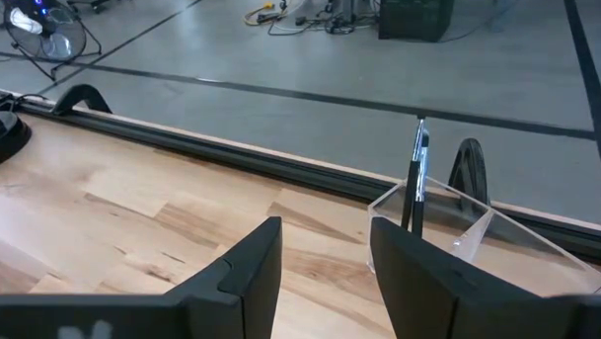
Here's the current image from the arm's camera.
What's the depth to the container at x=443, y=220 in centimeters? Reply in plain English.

The scene depth at the container at x=443, y=220 is 29.6 cm.

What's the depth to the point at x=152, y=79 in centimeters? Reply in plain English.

The scene depth at the point at x=152, y=79 is 245.6 cm.

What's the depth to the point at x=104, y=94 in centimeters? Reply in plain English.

The scene depth at the point at x=104, y=94 is 237.4 cm.

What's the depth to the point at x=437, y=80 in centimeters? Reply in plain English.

The scene depth at the point at x=437, y=80 is 200.1 cm.

